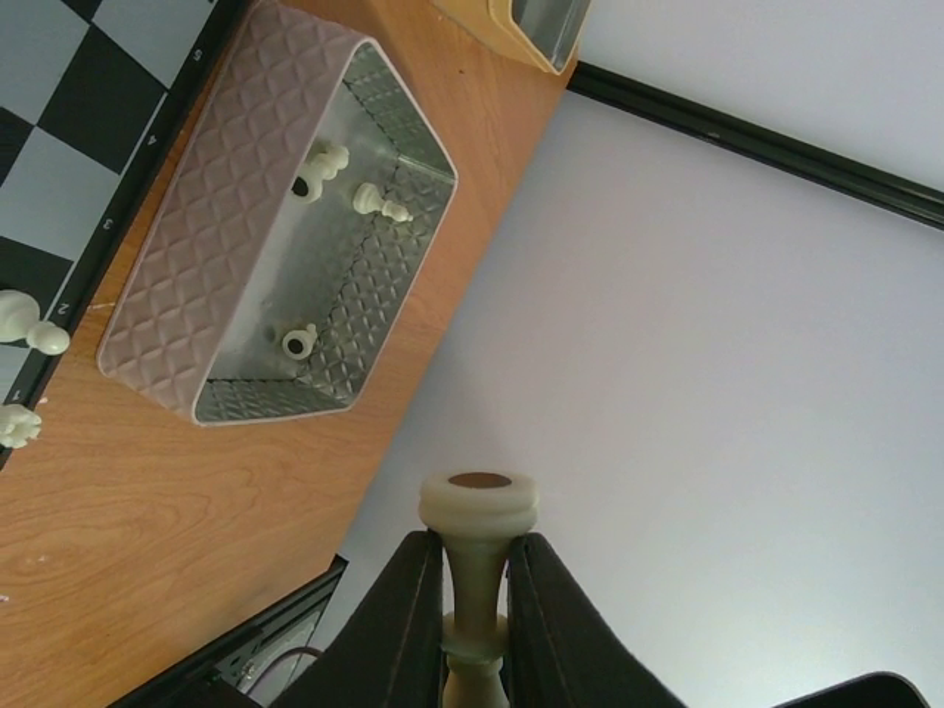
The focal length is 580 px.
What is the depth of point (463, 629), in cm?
9.1
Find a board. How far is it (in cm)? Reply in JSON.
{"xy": [103, 77], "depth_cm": 16.7}
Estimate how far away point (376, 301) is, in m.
0.384
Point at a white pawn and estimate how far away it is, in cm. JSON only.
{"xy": [21, 424], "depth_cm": 16.1}
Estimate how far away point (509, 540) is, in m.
0.086
